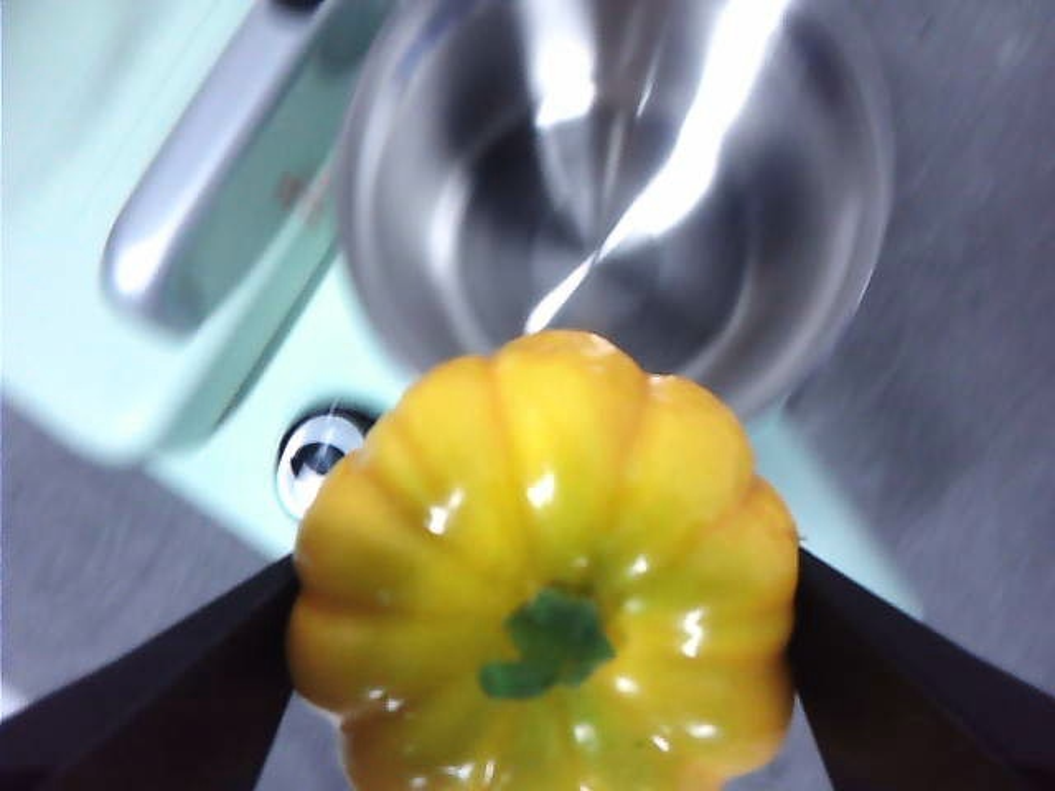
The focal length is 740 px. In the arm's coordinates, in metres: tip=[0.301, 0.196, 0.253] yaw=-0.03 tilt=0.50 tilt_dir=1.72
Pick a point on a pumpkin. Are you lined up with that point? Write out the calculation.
Pumpkin: pixel (544, 571)
Going straight down, the gripper lands at: (546, 571)
Offset right in the picture ≈ 0.003 m
Offset up in the picture ≈ 0.004 m
Picture right, in the arm's axes = (cos(yaw), sin(yaw)) = (cos(-0.03), sin(-0.03)) = (1.000, -0.030)
Picture up, in the arm's axes = (-sin(yaw), cos(yaw)) = (0.030, 1.000)
Move = offset right × picture right + offset up × picture up = 0.003 × (1.000, -0.030) + 0.004 × (0.030, 1.000) = (0.003, 0.004) m
Goal = tip + move = (0.301, 0.196) + (0.003, 0.004) = (0.304, 0.200) m
Distance to move = √(0.003² + 0.004²) = 0.005 m
Lined up (within 0.02 m)? 0.005 < 0.02, so yes
